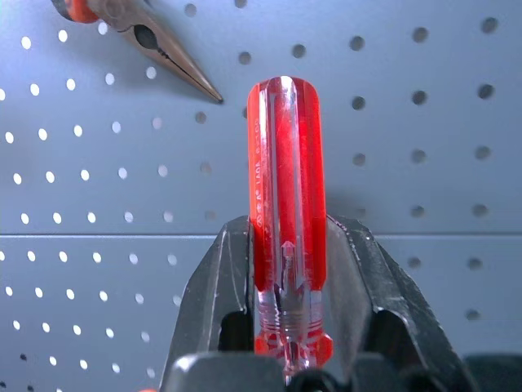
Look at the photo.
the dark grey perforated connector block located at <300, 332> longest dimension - not in frame
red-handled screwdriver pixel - <285, 188>
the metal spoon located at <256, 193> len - not in this picture
